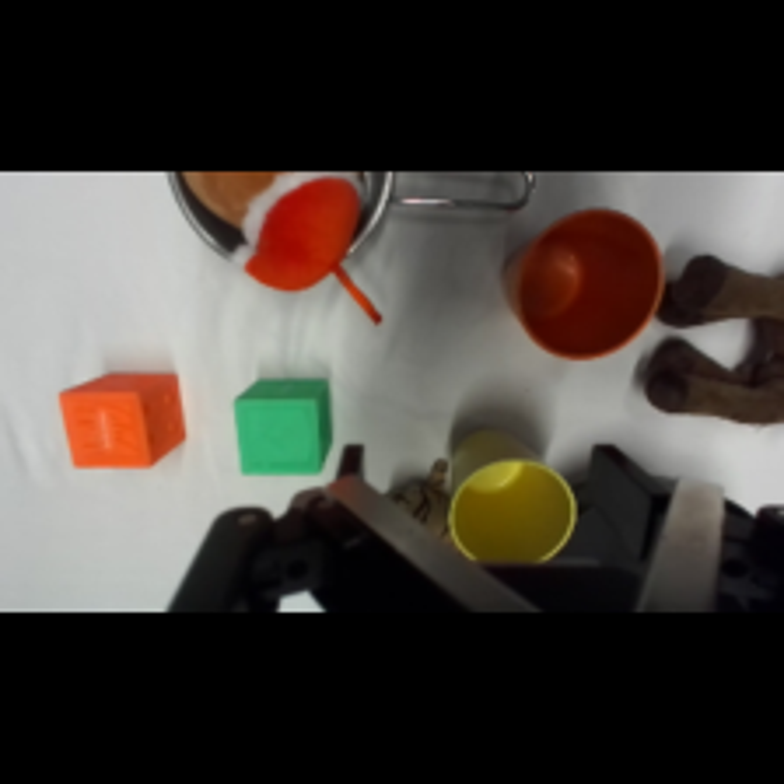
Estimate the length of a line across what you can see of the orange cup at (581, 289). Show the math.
Actual size ≈ 9.7 cm
Edge pixels: (526, 331), (650, 238)
Size in pixels = √((650 - 526)² + (331 - 238)²) = 155 px
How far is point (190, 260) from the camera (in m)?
0.312
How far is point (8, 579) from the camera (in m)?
0.394
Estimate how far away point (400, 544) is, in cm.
8.4
